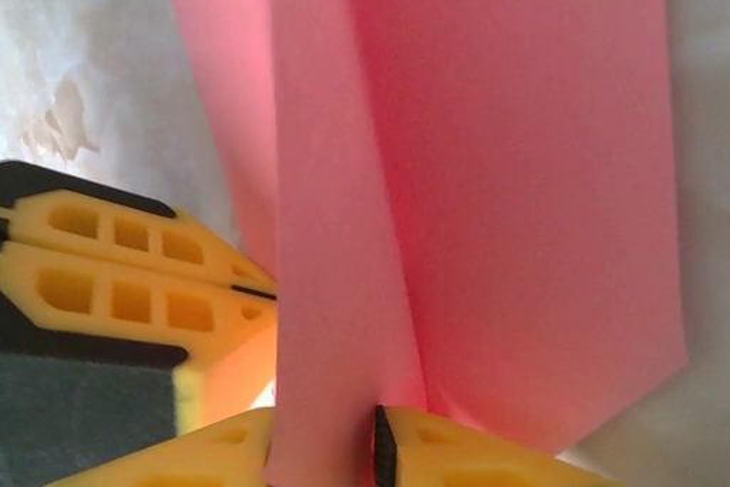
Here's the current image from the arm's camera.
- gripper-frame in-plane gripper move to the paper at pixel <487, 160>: Right 2.3 centimetres, up 4.4 centimetres.
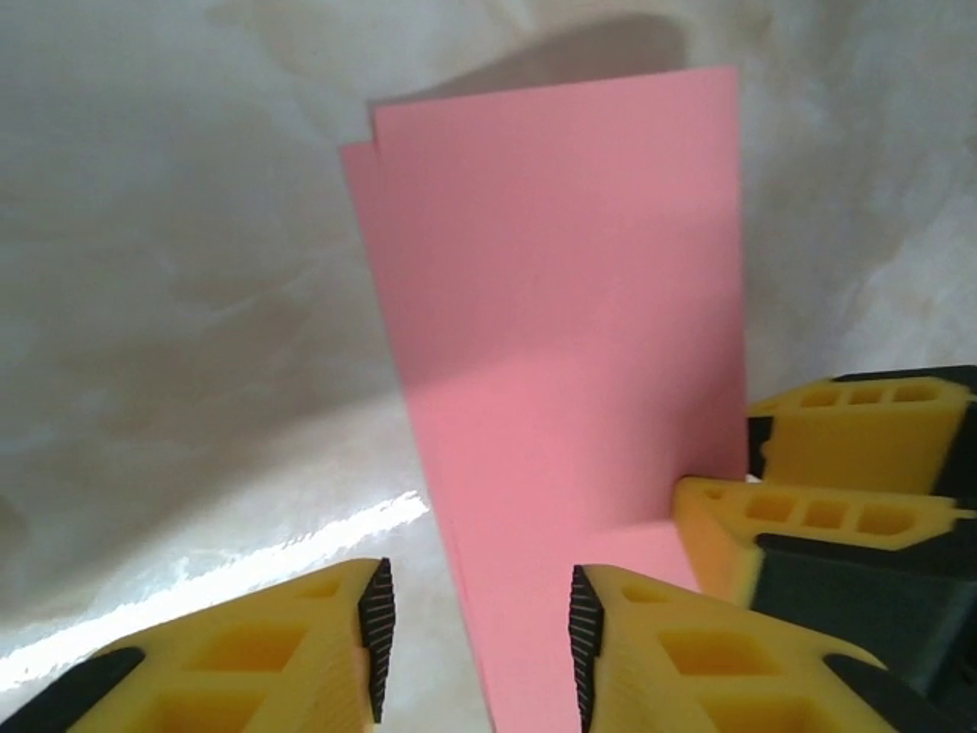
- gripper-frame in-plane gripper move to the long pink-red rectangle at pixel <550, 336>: Right 1.6 centimetres, up 1.7 centimetres.
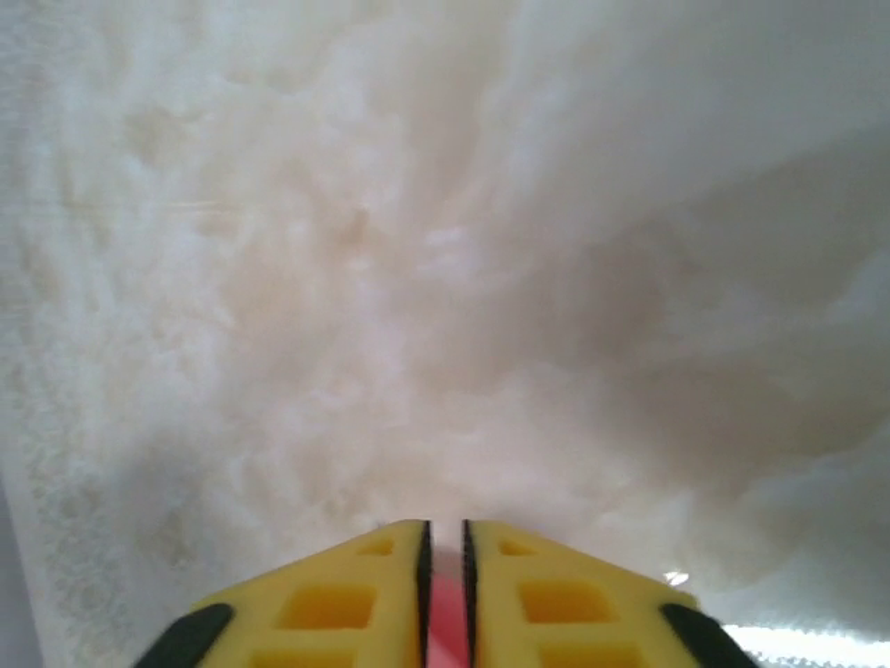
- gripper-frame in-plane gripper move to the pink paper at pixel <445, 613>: Left 0.0 centimetres, down 6.1 centimetres.
